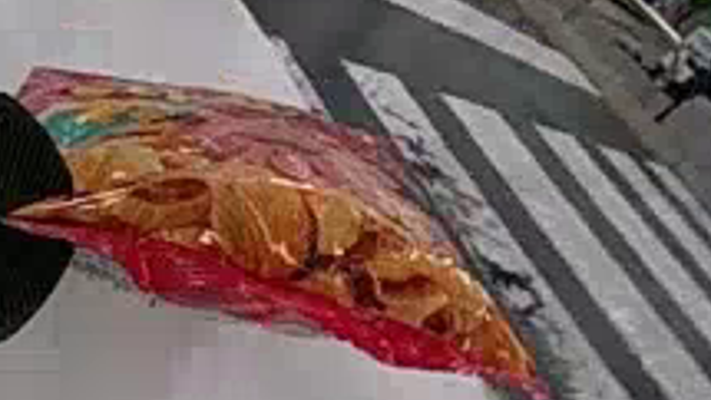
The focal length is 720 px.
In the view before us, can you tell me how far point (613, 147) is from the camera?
521.6 centimetres

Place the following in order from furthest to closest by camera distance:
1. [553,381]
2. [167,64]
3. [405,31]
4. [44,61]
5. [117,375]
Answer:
[405,31] → [553,381] → [167,64] → [44,61] → [117,375]

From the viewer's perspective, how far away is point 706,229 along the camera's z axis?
17.353ft

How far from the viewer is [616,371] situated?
2.621m

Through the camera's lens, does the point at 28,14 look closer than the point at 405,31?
Yes

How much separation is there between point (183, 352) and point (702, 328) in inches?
148.65

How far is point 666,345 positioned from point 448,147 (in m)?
1.251

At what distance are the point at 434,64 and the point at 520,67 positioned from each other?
4.910 feet

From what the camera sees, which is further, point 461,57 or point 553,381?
point 461,57

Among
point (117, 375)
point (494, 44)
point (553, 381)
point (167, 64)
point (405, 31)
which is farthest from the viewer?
point (494, 44)

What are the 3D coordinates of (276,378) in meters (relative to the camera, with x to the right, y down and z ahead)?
(-0.042, 0.093, 0.371)

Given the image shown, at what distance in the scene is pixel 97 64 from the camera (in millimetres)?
464

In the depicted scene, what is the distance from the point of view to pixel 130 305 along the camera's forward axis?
34.4 cm

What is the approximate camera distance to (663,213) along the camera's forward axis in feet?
15.772

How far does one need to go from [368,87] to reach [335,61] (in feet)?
0.568

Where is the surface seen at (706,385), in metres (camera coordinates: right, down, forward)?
(1.459, 0.779, 3.119)

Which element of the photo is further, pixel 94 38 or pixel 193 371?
pixel 94 38

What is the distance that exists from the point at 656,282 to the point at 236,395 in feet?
12.059

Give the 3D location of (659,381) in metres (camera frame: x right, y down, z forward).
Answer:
(1.146, 0.693, 2.815)

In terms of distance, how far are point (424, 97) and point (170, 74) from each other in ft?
9.407

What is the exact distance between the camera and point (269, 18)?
109.44 inches

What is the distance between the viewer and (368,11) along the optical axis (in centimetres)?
368.8

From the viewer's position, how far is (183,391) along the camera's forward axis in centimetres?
32.6
